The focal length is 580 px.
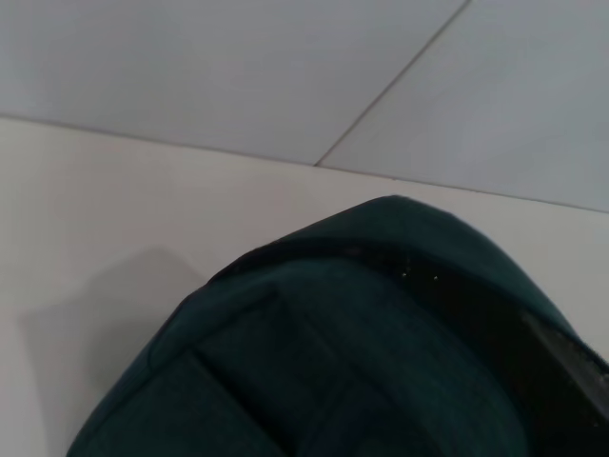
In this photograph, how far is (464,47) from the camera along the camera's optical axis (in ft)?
1.374

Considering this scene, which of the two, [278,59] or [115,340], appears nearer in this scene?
[115,340]

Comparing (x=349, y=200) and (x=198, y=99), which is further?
(x=349, y=200)

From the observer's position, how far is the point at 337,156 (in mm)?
505

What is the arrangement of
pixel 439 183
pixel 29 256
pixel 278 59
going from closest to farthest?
pixel 29 256
pixel 278 59
pixel 439 183

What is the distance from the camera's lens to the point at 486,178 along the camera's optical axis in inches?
24.55

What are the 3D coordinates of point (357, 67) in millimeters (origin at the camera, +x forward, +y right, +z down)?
(406, 41, -114)

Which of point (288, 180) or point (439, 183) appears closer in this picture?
point (288, 180)

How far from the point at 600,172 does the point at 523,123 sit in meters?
0.217

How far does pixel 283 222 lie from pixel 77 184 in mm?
154

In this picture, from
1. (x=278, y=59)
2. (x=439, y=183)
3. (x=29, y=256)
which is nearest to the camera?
(x=29, y=256)

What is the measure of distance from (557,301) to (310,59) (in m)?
0.407

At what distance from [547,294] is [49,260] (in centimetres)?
50.3

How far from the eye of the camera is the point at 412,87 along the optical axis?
1.456 feet

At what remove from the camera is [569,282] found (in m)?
0.665

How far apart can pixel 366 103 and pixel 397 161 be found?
4.19 inches

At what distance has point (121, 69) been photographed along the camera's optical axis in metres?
0.352

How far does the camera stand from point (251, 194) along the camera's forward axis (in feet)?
1.468

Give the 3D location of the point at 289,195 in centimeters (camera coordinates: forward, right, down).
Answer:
(47.1, -0.7, -2.9)

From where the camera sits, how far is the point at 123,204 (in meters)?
0.375

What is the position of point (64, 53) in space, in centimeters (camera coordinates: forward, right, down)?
(33.1, -13.2, -10.0)

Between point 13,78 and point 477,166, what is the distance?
0.429 metres

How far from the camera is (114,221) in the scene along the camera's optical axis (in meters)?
0.365
